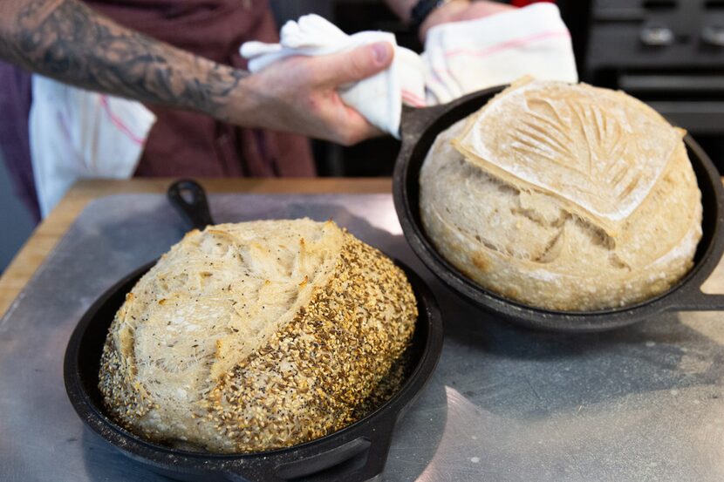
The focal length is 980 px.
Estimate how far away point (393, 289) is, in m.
0.728
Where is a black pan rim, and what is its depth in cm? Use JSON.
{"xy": [320, 443], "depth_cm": 63.3}
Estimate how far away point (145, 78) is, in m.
0.918
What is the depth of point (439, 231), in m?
0.767
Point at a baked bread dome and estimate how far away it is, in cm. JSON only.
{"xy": [256, 336], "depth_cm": 66.5}
